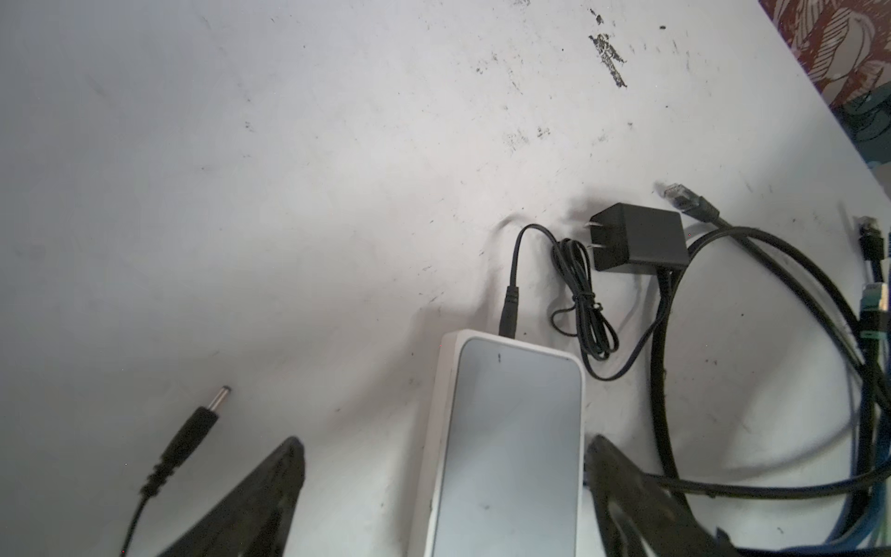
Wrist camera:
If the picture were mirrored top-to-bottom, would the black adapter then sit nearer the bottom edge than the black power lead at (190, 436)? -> yes
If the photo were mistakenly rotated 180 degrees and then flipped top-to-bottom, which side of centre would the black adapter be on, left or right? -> left
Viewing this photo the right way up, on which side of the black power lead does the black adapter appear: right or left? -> right
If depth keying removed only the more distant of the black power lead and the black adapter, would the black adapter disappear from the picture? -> yes
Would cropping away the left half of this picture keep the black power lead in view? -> no
